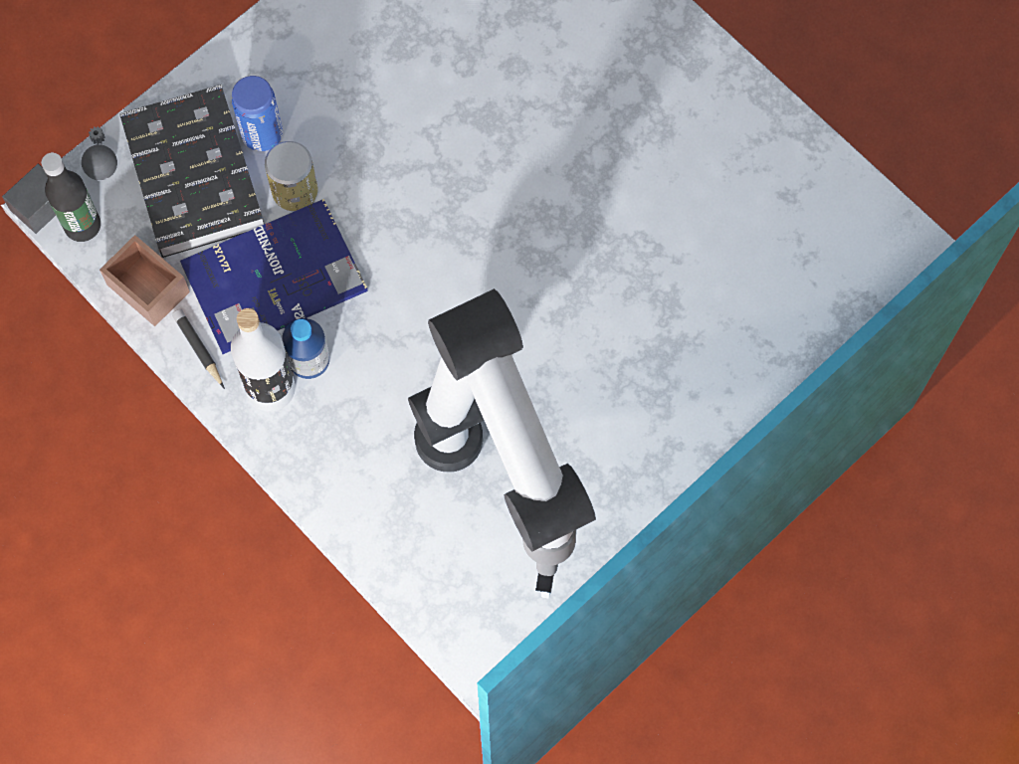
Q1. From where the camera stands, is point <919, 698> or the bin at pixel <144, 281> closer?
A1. The bin at pixel <144, 281>

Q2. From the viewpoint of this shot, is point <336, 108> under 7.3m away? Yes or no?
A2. Yes

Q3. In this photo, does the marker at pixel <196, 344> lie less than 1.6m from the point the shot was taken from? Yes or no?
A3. No

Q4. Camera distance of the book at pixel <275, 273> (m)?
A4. 3.22m

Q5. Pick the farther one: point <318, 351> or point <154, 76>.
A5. Point <154, 76>

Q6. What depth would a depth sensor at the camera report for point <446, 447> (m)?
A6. 3.08m

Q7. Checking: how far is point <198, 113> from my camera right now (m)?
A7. 3.29m

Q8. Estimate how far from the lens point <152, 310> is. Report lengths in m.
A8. 3.16m

